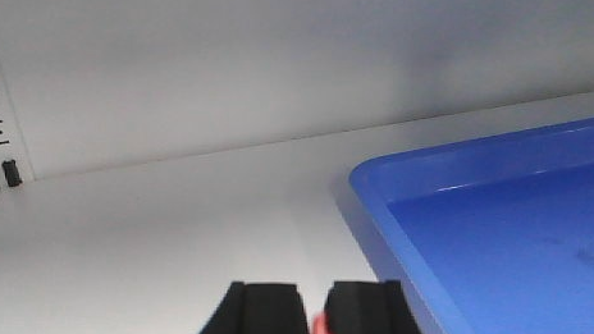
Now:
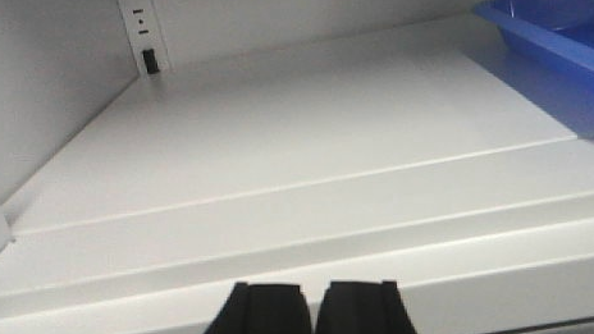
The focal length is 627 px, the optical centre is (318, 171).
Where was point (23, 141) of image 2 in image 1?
out of view
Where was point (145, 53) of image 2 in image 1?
[5, 164]
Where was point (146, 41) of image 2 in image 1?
[7, 152]
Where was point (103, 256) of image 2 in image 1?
out of view
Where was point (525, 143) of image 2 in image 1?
out of view
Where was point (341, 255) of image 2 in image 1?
out of view
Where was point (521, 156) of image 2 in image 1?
out of view
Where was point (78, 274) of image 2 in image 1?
out of view
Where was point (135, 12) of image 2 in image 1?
out of view
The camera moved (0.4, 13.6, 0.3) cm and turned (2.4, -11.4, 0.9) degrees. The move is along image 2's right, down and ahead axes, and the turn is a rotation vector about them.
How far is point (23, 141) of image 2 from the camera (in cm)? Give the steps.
Match in image 1: out of view, so can't triangulate
Estimated depth ~ 36.4 cm
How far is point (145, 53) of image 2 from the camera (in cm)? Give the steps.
Match in image 1: (5, 164)
Lens distortion: small
Without the rotation = (5, 164) rotated by (-2.4, 11.4, -0.9) degrees = (149, 194)
Disparity in y = 194 - 53 = 141 px
Pixels from centre = 194 - 171 = 23 px
Depth = (focal length * move down - pixels from centre * move ahead) / disparity = (627 * 13.6 - 23 * 0.3) / 141 = (8527.2 - 6.9) / 141 = 8520.3 / 141 = 60.4 cm
